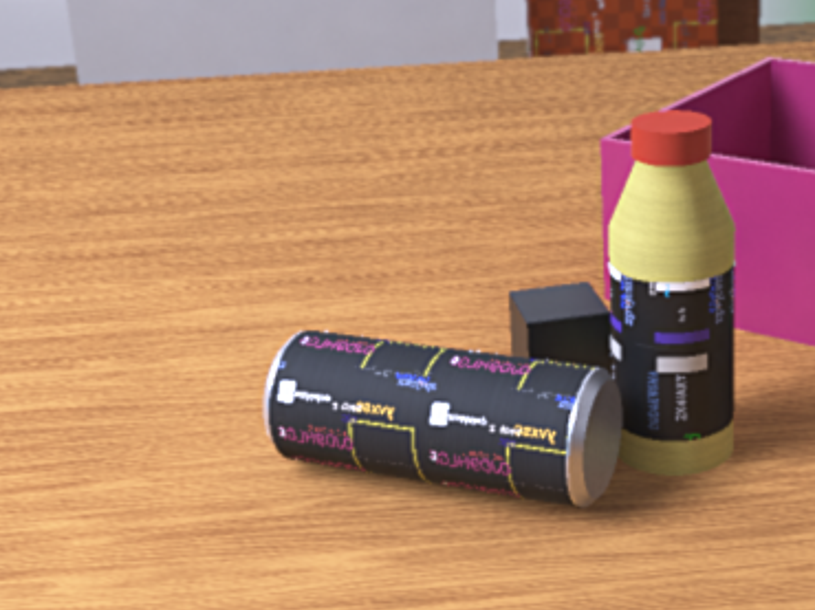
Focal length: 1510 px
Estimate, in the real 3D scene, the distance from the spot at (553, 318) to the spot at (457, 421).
10.2 centimetres
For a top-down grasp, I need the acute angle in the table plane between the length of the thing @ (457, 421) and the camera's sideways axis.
26 degrees
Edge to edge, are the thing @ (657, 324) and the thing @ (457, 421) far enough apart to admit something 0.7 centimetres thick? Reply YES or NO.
NO
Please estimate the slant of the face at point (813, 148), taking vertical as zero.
0 degrees
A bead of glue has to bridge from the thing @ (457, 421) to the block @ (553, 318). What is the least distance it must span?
4.3 centimetres
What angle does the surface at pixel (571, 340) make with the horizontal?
90 degrees
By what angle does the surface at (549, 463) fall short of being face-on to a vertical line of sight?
87 degrees
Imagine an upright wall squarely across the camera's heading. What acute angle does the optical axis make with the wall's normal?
23 degrees
